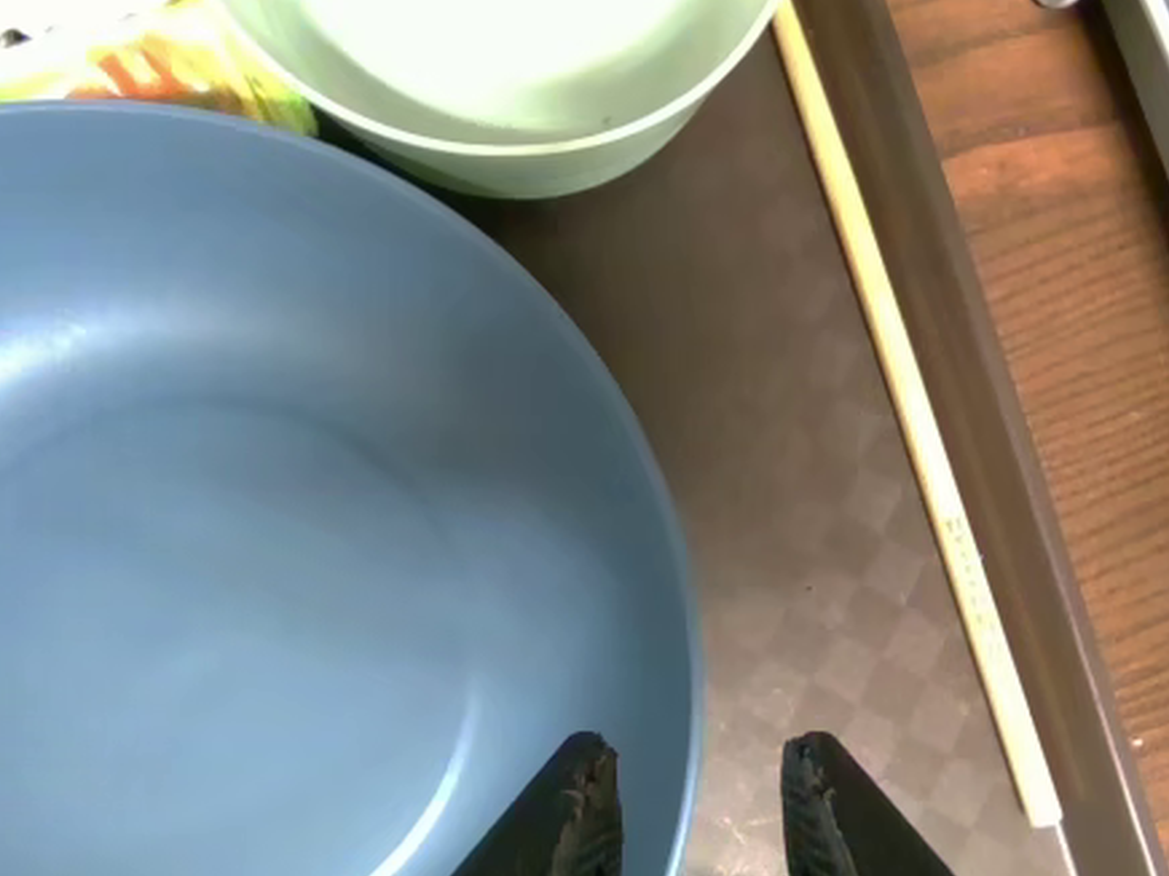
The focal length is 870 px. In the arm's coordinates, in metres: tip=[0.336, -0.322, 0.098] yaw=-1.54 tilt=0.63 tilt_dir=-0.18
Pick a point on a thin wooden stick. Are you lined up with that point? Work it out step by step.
Thin wooden stick: at (982, 625)
Where the gripper would land if lowered straight down: (634, 712)
Offset right in the image ≈ 0.083 m
Offset up in the image ≈ 0.015 m
Image right, in the arm's axes = (cos(yaw), sin(yaw)) = (cos(-1.54), sin(-1.54)) = (0.031, -1.000)
Image up, in the arm's axes = (-sin(yaw), cos(yaw)) = (1.000, 0.031)
Move = offset right × image right + offset up × image up = 0.083 × (0.031, -1.000) + 0.015 × (1.000, 0.031) = (0.018, -0.083) m
Target = tip + move = (0.336, -0.322) + (0.018, -0.083) = (0.354, -0.405) m
Length of the move = √(0.018² + (-0.083)²) = 0.085 m
Lined up (within 0.02 m)? 0.085 ≥ 0.02, so no
